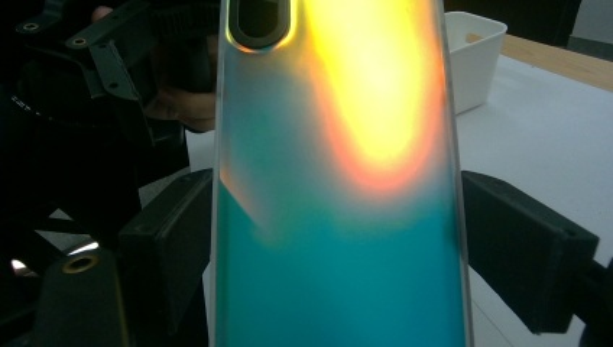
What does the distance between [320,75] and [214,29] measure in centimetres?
12.9

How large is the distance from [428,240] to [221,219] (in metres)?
0.049

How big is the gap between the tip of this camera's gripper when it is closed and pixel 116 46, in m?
0.119

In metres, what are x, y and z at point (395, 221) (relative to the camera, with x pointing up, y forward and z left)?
(-0.012, 0.075, -0.021)

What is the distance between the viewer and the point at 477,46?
337mm

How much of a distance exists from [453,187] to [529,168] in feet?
0.996

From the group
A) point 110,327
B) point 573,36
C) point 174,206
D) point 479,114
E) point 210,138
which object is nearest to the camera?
point 110,327

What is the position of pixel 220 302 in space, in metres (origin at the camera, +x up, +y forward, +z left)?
(-0.030, 0.073, 0.020)

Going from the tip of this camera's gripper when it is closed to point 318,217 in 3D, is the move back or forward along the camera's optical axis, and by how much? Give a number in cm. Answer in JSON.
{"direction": "back", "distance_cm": 3.8}

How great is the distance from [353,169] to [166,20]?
0.485 ft

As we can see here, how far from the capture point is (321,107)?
7.9 centimetres

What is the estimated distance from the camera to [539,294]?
0.064 m

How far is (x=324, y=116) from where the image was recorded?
7.8 cm

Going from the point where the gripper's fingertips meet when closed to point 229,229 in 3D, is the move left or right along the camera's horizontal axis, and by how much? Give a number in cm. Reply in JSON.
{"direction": "left", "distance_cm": 2.7}

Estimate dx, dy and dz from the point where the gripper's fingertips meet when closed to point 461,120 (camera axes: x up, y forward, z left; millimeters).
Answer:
(72, 278, -186)

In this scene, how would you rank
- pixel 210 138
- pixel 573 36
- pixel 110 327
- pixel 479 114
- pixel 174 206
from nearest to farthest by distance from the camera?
pixel 110 327
pixel 174 206
pixel 479 114
pixel 210 138
pixel 573 36

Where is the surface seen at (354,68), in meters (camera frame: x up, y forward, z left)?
(0.027, 0.080, -0.013)

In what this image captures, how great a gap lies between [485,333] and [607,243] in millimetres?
127

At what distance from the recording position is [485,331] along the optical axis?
0.713 feet

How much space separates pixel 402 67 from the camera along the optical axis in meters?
0.081

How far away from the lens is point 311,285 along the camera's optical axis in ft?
0.241

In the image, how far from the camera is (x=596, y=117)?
34.5 cm

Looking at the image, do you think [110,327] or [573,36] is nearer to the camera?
[110,327]

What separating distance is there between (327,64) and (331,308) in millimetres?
60

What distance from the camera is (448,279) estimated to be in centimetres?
7.4

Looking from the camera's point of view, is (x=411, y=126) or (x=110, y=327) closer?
(x=110, y=327)

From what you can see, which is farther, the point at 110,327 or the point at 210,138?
the point at 210,138
